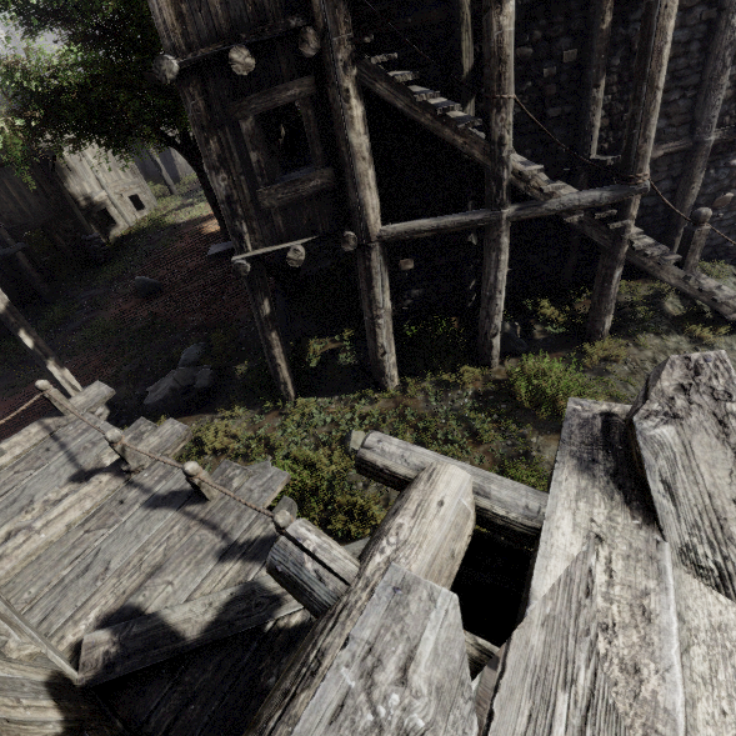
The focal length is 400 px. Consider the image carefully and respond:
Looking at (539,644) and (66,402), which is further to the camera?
(66,402)

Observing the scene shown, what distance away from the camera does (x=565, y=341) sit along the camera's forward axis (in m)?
9.16

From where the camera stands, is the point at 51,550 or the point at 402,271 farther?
the point at 402,271

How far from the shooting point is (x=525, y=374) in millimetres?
8660

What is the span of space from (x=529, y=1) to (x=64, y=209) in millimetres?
21054

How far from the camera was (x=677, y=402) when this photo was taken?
2.03 meters

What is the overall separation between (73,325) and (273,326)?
11.2 meters

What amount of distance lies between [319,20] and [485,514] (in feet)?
21.3

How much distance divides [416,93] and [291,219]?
2771 mm

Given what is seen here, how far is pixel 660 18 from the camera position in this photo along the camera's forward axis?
569 centimetres

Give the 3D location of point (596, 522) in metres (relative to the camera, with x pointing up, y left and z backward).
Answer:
(-0.71, -1.04, -1.82)

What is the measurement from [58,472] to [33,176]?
1858 centimetres

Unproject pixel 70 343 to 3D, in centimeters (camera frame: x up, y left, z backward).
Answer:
(85, 1032, -1380)

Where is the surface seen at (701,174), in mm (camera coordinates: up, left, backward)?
(4237, -7315, -8914)

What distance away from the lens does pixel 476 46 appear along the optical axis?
7494 millimetres

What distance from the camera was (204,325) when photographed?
507 inches

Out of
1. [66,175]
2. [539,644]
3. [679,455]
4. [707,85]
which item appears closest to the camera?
[539,644]

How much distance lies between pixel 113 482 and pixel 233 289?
980cm

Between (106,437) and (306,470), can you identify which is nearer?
(106,437)

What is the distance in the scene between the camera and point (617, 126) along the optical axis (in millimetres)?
8434

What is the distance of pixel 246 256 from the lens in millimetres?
7074

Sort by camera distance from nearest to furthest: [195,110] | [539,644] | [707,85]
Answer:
[539,644] → [195,110] → [707,85]

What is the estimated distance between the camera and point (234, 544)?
4834 mm
